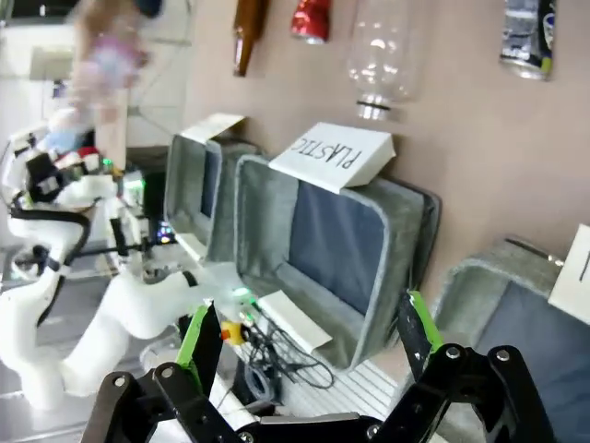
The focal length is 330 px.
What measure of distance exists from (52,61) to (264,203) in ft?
17.20

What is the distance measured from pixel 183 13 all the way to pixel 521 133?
2.70m

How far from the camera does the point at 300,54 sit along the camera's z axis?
0.50 meters

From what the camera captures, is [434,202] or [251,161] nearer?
[434,202]

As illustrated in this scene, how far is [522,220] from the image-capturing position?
28.7cm

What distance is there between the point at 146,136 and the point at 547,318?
8.039ft

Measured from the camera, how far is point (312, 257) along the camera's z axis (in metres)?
0.54

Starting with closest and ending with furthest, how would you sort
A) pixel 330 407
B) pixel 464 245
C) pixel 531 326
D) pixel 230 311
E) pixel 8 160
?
pixel 531 326, pixel 464 245, pixel 8 160, pixel 330 407, pixel 230 311

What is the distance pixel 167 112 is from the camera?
7.331 feet

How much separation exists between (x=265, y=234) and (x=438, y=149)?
320 millimetres

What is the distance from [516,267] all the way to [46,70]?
18.407 feet

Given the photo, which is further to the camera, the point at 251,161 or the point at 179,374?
the point at 251,161

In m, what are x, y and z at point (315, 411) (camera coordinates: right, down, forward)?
(0.058, 0.496, 0.818)

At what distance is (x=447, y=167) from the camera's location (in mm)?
347

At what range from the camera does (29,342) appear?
0.58m

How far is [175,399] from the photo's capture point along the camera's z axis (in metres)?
0.09

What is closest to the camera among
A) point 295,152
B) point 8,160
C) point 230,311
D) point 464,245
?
point 464,245

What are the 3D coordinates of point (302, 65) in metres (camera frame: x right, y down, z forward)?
(0.014, -0.261, 0.498)

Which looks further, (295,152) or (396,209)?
(295,152)

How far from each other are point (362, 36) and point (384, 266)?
30.9 cm

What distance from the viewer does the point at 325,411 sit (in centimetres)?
78.6

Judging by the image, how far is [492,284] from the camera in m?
0.30

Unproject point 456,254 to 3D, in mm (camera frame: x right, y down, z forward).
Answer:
(184, 30, 351)
